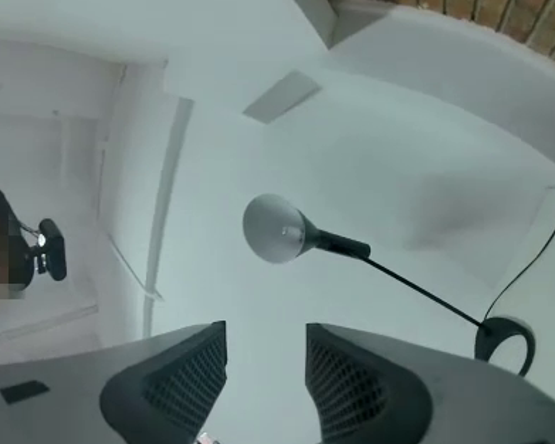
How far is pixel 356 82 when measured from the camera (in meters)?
0.503

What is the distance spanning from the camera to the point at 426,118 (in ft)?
1.433

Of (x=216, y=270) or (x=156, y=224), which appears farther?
(x=156, y=224)

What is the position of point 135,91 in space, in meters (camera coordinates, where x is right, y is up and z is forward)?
(-0.861, 0.799, 1.030)

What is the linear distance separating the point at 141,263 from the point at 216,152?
0.881 m

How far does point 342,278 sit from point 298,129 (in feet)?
1.562

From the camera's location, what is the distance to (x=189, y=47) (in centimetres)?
64.0

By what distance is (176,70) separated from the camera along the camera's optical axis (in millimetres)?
687

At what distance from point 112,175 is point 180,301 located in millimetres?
1035

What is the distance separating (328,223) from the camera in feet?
2.040

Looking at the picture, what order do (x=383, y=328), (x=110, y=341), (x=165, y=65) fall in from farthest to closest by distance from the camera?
(x=110, y=341) → (x=165, y=65) → (x=383, y=328)

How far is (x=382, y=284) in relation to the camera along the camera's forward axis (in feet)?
1.842

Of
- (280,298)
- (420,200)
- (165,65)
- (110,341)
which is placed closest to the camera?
(420,200)

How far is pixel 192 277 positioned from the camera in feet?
3.285

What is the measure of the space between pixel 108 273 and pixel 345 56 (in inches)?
86.81

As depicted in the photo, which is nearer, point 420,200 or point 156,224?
point 420,200

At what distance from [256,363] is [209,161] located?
911 millimetres

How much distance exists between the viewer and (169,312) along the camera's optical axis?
118.7 cm

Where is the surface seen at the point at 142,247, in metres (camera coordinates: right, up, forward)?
(-0.802, -0.155, 1.137)

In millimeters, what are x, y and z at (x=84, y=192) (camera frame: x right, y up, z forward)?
(-1620, 248, 1409)

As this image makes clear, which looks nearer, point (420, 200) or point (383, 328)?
point (420, 200)

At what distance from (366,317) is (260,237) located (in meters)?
0.432

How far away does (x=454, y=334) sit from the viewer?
1.518 feet
